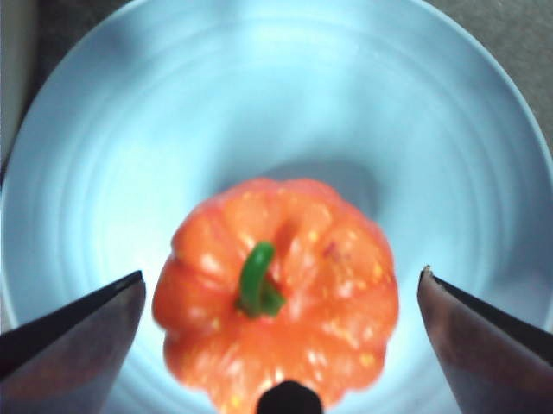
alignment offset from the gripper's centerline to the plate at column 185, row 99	Left: 4 cm / up: 6 cm
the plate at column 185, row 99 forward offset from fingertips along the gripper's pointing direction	5 cm
